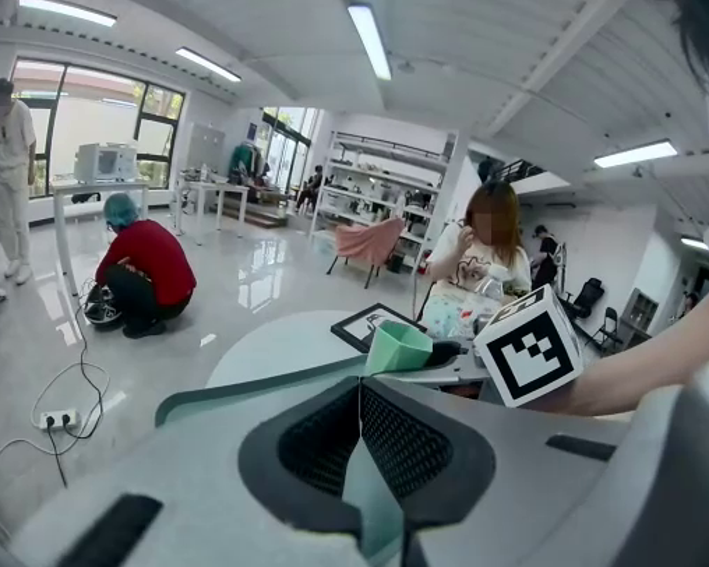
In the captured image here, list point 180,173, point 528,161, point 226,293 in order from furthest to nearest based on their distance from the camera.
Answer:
point 528,161 → point 180,173 → point 226,293

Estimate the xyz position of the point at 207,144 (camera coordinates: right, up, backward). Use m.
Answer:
(-3.048, 2.830, -3.340)

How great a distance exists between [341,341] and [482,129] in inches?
165.87

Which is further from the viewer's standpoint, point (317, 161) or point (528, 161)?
point (317, 161)

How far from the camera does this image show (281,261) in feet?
8.18

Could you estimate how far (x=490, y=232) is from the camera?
825 millimetres

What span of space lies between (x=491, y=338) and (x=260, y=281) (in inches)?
80.65

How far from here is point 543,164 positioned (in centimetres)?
263.5

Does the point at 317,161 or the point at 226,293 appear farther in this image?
the point at 317,161

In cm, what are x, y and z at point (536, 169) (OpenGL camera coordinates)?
(479.6, 296.0, -407.2)

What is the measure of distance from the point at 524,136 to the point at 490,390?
431.4 centimetres

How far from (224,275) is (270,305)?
2.065 feet

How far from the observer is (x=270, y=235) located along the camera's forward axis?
3.36 metres

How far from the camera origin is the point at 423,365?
21.5 cm

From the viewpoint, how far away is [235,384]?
234 millimetres

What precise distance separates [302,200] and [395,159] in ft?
7.92

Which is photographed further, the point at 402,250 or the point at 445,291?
the point at 402,250

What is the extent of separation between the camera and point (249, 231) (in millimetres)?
3266

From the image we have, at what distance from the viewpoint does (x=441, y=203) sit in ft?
10.26

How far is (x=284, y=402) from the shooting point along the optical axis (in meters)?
0.25

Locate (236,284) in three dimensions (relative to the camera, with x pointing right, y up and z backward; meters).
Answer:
(-1.052, -0.012, -1.753)

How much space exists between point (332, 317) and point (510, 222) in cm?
84.2

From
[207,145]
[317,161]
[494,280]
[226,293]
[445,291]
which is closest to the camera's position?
[494,280]
